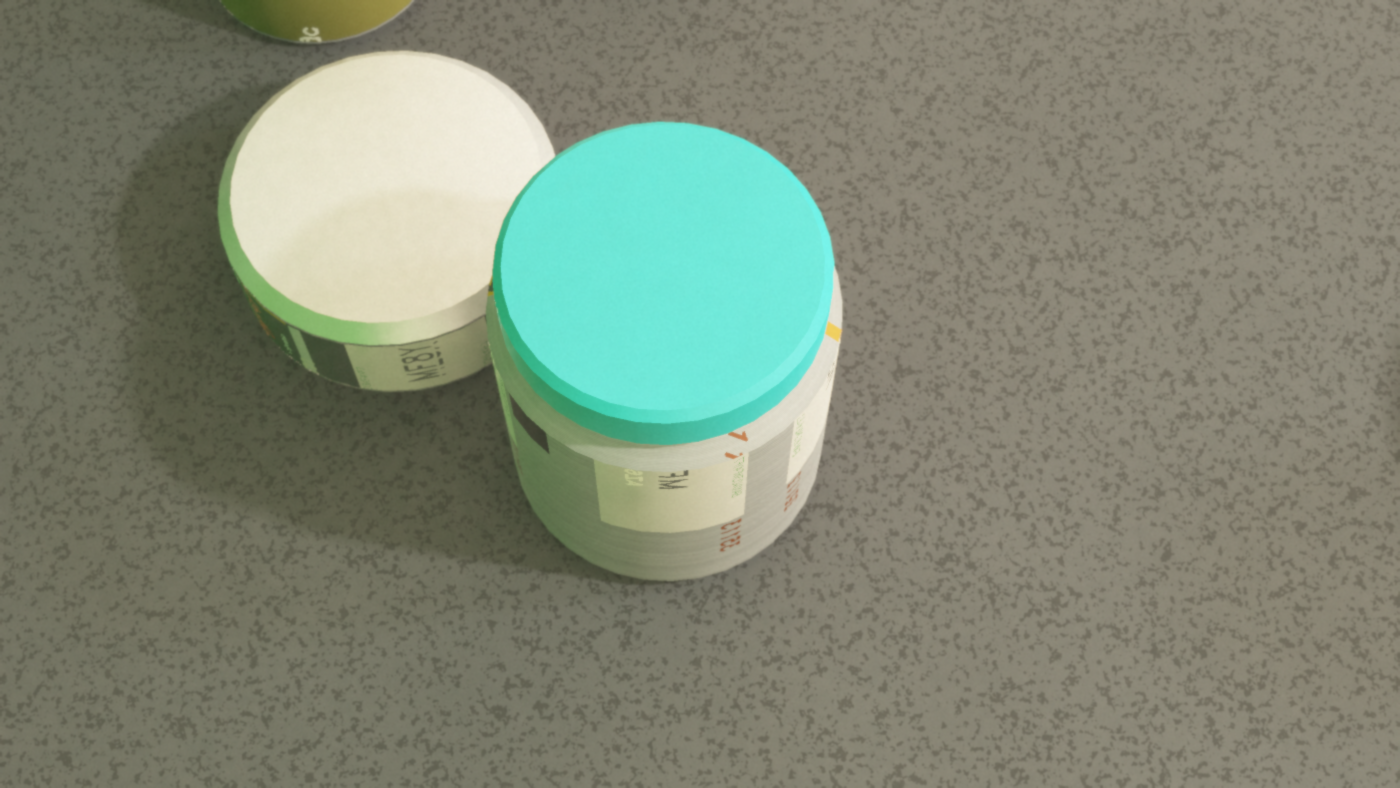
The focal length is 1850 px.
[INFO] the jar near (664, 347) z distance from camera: 37 centimeters.
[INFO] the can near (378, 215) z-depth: 46 centimeters.
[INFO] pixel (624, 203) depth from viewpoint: 39 centimeters.
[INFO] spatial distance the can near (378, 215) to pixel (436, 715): 12 centimeters.
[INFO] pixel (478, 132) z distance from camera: 47 centimeters.
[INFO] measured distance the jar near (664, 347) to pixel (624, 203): 3 centimeters.
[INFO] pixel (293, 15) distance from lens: 50 centimeters.
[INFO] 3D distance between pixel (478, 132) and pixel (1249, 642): 23 centimeters.
